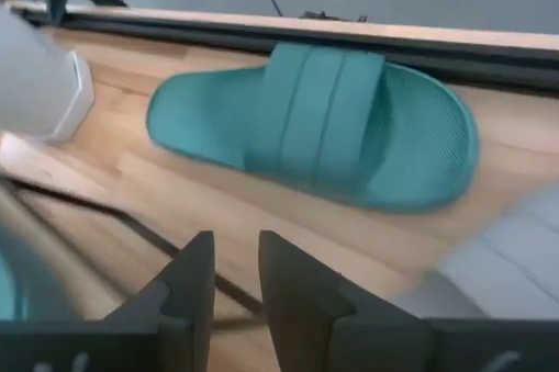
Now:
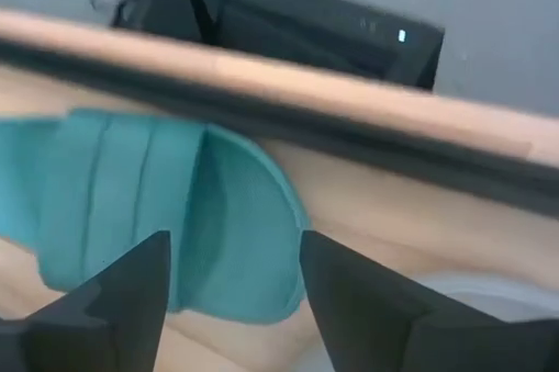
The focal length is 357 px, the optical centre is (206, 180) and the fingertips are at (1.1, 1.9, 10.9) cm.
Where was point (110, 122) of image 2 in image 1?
[310, 54]
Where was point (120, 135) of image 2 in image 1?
[319, 60]
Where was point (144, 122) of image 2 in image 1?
[338, 52]
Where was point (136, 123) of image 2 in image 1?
[332, 53]
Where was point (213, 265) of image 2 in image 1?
[380, 166]
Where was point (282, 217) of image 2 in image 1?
[449, 123]
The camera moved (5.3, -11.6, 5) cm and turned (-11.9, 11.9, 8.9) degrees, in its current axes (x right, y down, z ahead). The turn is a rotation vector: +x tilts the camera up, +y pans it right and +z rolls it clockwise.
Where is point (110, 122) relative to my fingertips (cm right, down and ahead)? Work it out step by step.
Match in image 1: (310, 54)
Lens distortion: small
Without the rotation = (310, 54) rotated by (11.9, -11.9, -8.9) degrees = (212, -41)
Disparity in y = -41 - 122 = -163 px
Pixels from centre = -41 - 180 = -221 px
Depth = (focal length * move down - pixels from centre * move ahead) / disparity = (357 * (-11.6) - (-221) * 5) / (-163) = (-4141.2 - (-1105)) / (-163) = -3036.2 / (-163) = 18.6 cm
Right of the camera = (x - centre x) * depth / focal length = (110 - 206) * 18.6 / 357 = -5.0 cm
Down from the camera = (y - centre y) * depth / focal length = (122 - 180) * 18.6 / 357 = -3.0 cm
From the fingertips = (right, down, depth) - fingertips = (-5.0, -3.0, 18.6) - (1.1, 1.9, 10.9) = (-6.1, -4.9, 7.7) cm
Between the fingers? no
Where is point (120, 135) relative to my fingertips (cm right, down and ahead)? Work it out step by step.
Match in image 1: (319, 60)
Lens distortion: small
Without the rotation = (319, 60) rotated by (11.9, -11.9, -8.9) degrees = (222, -35)
Disparity in y = -35 - 135 = -170 px
Pixels from centre = -35 - 180 = -215 px
Depth = (focal length * move down - pixels from centre * move ahead) / disparity = (357 * (-11.6) - (-215) * 5) / (-170) = (-4141.2 - (-1075)) / (-170) = -3066.2 / (-170) = 18.0 cm
Right of the camera = (x - centre x) * depth / focal length = (120 - 206) * 18.0 / 357 = -4.3 cm
Down from the camera = (y - centre y) * depth / focal length = (135 - 180) * 18.0 / 357 = -2.3 cm
From the fingertips = (right, down, depth) - fingertips = (-4.3, -2.3, 18.0) - (1.1, 1.9, 10.9) = (-5.4, -4.2, 7.1) cm
Between the fingers? no
